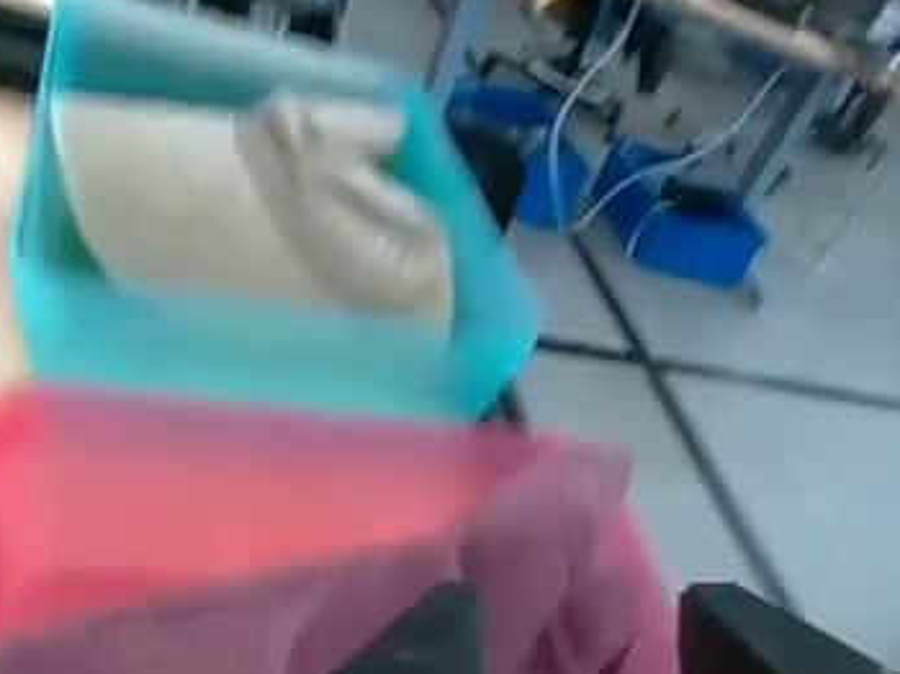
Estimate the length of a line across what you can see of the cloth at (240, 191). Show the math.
Actual size ≈ 15.6 cm
Edge pixels: (61, 164), (439, 221)
Apparent size = √((439 - 61)² + (221 - 164)²) = 382 px
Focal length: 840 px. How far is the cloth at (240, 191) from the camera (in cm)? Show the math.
Depth = focal length · actual size / apparent size = 840 · 15.6 / 382 = 34.3 cm
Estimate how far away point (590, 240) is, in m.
2.485
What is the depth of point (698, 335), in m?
2.320
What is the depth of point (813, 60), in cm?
210.5
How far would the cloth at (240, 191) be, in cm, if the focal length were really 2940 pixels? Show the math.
Depth = focal length · actual size / apparent size = 2940 · 15.6 / 382 = 120.1 cm
